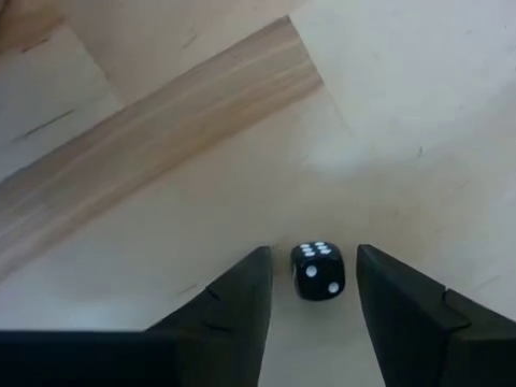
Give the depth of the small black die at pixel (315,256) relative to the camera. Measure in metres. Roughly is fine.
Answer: 0.10
